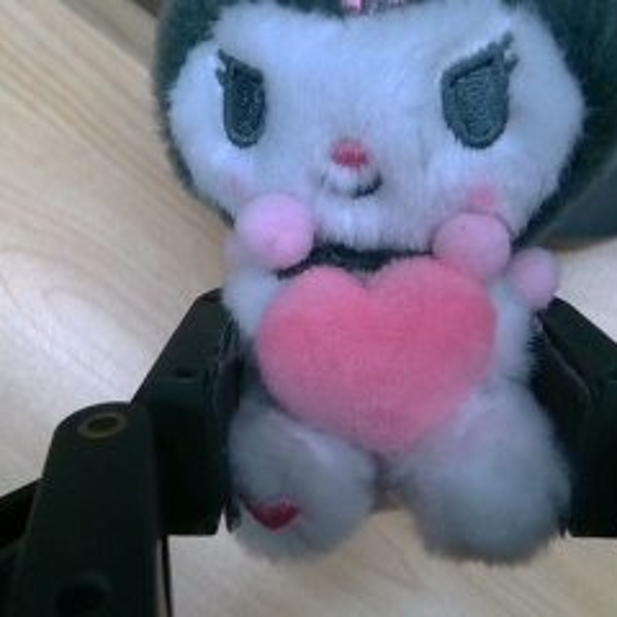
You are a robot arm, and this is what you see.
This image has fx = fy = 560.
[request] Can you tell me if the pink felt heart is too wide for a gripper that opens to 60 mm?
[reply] Nope
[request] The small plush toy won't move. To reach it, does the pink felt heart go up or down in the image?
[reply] up
